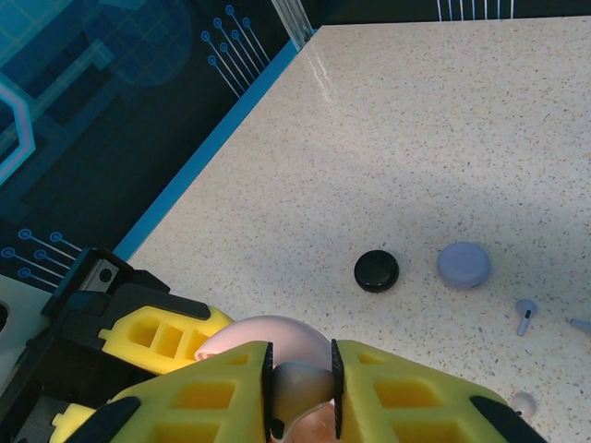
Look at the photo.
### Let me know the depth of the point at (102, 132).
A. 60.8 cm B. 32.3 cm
A. 60.8 cm

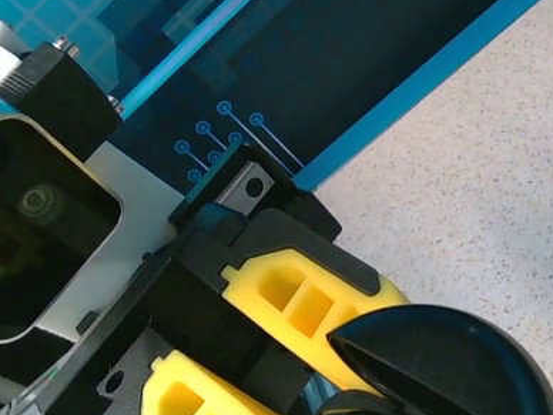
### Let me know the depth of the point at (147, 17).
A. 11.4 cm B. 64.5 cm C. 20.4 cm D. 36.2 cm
B. 64.5 cm

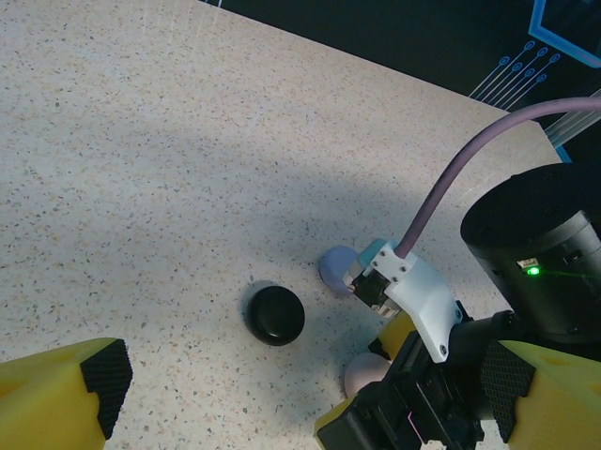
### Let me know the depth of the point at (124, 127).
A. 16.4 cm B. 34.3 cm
B. 34.3 cm

